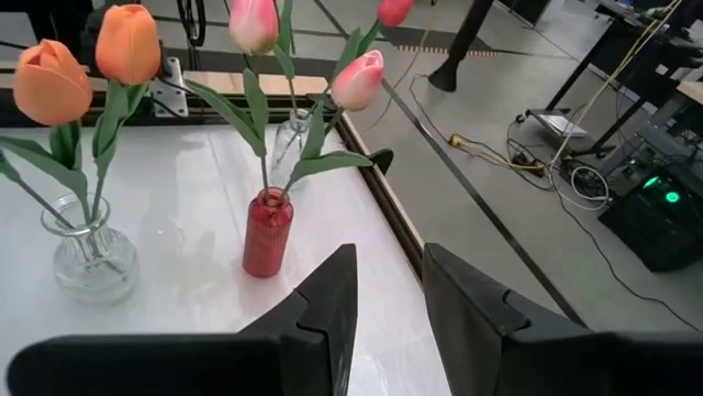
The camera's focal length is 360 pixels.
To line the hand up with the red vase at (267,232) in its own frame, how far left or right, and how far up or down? Aligning the claw with the red vase at (267,232) in the gripper's frame takes 11.4 centimeters left and 12.2 centimeters down.
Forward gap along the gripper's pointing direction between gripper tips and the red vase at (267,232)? I'd say 27.2 centimeters.
